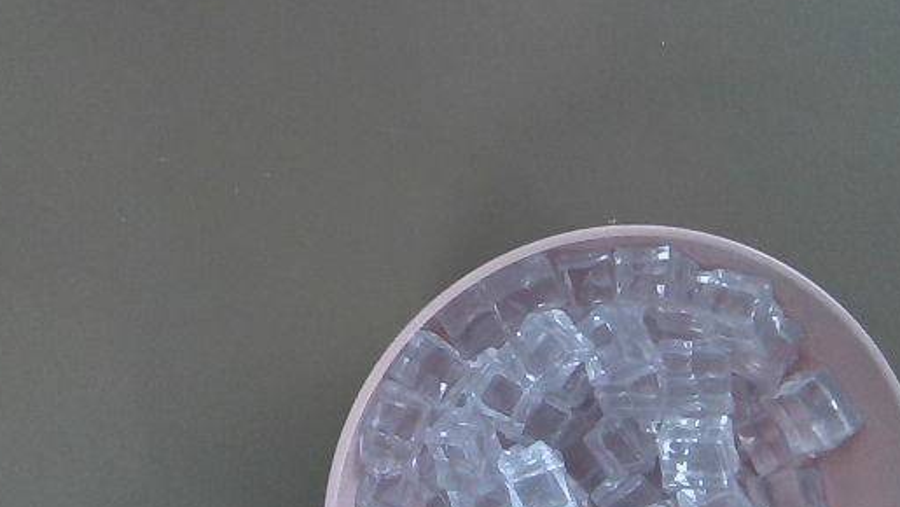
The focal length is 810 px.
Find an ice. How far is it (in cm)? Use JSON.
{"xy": [542, 492], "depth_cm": 30.8}
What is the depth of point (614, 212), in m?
0.360
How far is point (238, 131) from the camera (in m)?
0.354
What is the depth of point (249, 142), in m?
0.354
